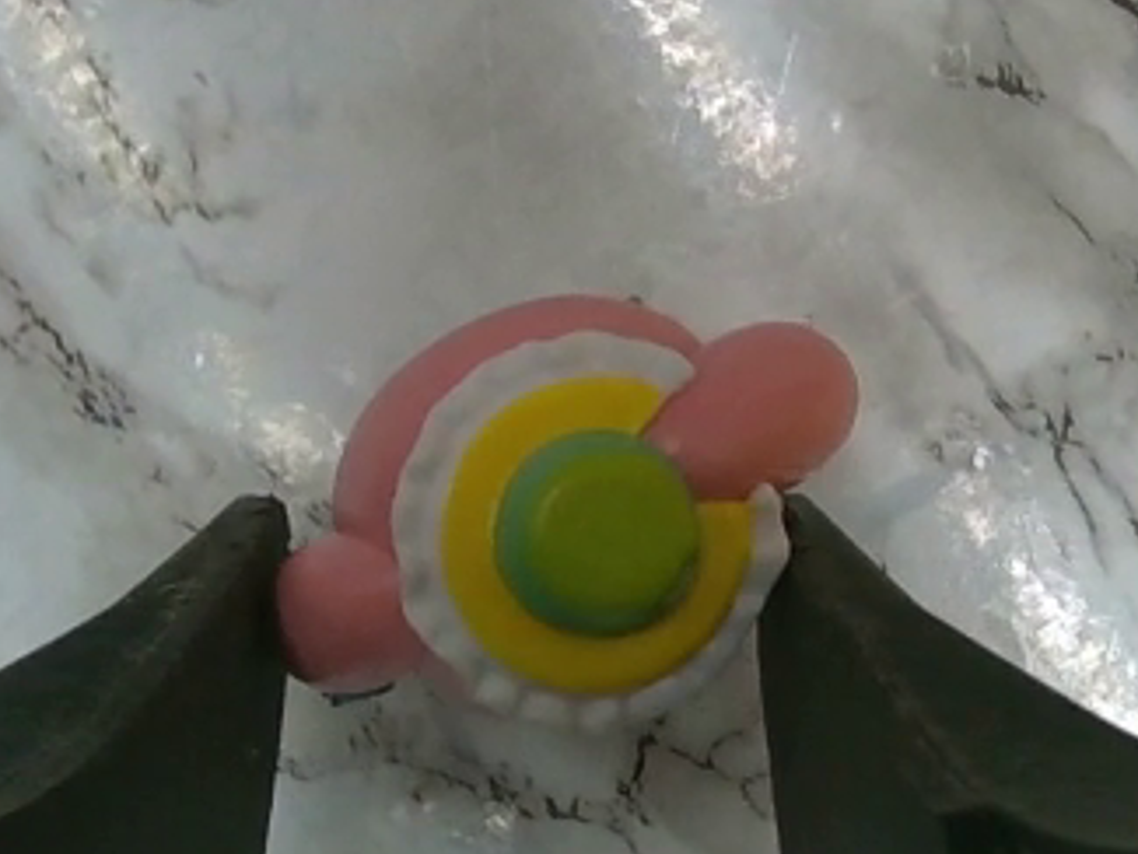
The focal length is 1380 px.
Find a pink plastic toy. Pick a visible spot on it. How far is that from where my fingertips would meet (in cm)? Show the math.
Where the fingertips would meet: at (527, 532), depth ≈ 14.9 cm
Pink plastic toy: at (554, 544), depth ≈ 11.1 cm
Forward = object depth - fingertip depth = 11.1 - 14.9 = -3.8 cm
Right of the fingertips ≈ 0.4 cm
Down from the fingertips ≈ -0.4 cm
Total distance = √(forward² + right² + down²) = √((-3.8)² + 0.4² + (-0.4)²) = 3.8 cm
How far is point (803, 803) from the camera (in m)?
0.122
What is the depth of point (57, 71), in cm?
17.3
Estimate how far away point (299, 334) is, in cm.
17.1
